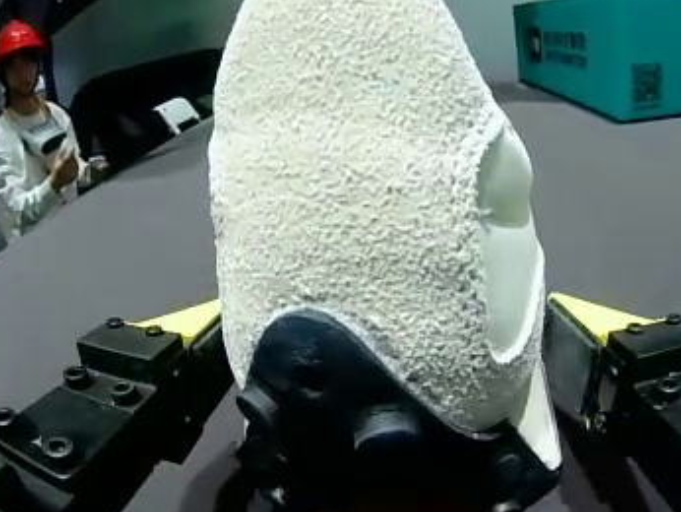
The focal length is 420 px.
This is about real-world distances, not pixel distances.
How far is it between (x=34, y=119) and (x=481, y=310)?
5.297 feet

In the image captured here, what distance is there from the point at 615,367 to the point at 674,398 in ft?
0.05

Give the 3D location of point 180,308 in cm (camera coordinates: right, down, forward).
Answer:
(-8.4, 3.1, 20.9)

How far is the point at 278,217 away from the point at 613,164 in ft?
1.01

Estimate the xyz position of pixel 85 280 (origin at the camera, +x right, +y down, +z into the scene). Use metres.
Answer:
(-0.173, 0.027, 0.248)

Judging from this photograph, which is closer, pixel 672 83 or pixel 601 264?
pixel 601 264

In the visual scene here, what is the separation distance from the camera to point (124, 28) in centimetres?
231.8

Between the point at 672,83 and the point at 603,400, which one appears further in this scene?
the point at 672,83

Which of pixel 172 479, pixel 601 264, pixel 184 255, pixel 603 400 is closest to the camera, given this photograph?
pixel 603 400

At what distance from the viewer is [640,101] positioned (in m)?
0.33

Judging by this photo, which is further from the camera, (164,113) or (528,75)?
(164,113)

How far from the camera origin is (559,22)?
1.375 ft

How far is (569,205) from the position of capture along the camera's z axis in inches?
9.00

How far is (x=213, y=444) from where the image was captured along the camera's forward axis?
0.429 ft

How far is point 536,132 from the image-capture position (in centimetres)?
36.5

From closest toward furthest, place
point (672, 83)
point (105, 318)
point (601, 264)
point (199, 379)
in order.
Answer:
1. point (199, 379)
2. point (601, 264)
3. point (105, 318)
4. point (672, 83)

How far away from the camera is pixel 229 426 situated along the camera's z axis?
137 millimetres

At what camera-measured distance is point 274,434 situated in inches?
2.35

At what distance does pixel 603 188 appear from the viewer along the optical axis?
0.24 metres

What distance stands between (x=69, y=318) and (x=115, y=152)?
9.891 feet

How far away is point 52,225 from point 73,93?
3.00 metres

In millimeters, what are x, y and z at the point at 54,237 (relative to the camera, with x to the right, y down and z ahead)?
(-273, 1, 331)

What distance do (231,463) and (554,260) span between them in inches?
6.51
